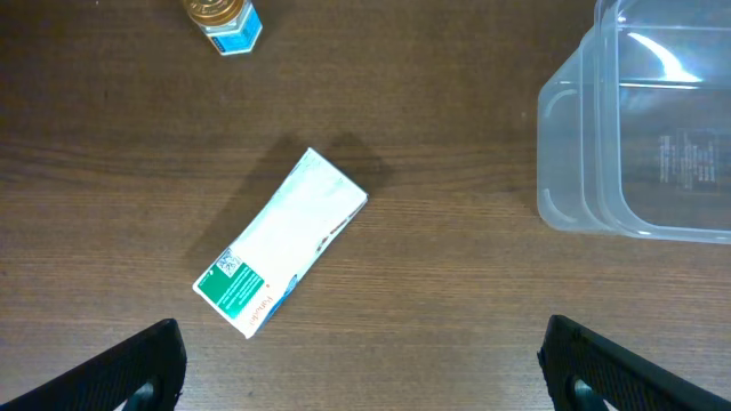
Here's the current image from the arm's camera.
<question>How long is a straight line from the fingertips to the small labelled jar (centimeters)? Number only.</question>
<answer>24.2</answer>
